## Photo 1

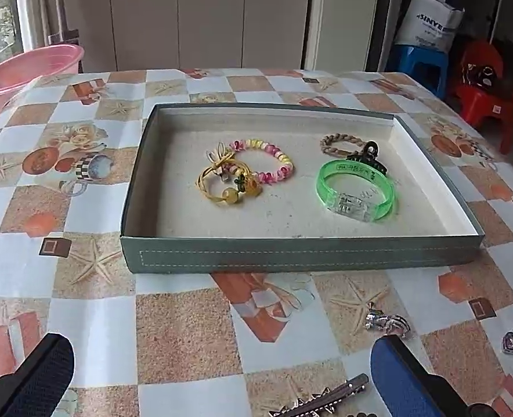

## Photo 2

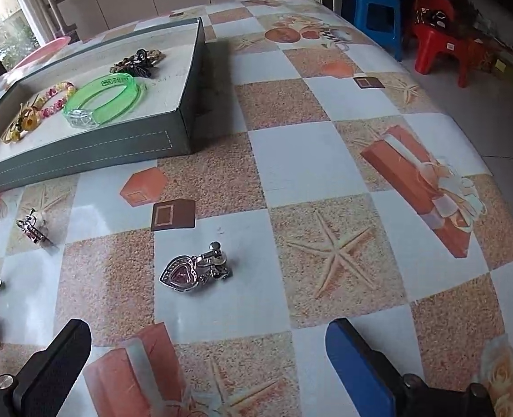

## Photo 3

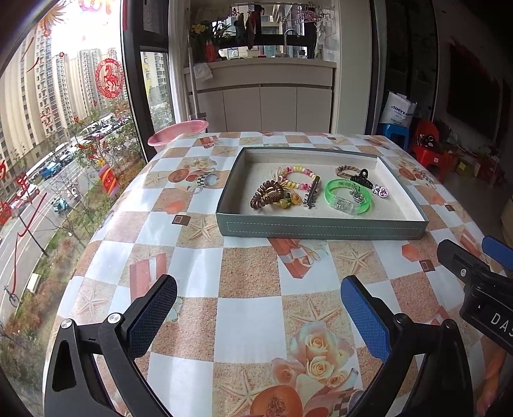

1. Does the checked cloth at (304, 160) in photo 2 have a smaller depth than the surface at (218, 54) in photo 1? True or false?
true
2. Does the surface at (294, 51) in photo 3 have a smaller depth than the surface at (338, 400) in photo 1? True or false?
false
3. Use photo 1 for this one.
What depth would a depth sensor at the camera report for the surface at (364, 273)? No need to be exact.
27cm
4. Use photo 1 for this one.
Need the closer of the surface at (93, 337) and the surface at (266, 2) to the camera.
the surface at (93, 337)
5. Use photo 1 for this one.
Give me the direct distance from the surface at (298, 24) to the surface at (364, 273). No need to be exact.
153cm
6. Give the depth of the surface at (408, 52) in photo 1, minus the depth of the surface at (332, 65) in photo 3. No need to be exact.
45cm
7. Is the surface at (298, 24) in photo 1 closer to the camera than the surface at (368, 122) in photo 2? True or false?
false
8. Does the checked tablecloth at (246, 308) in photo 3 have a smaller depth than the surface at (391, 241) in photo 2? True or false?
false
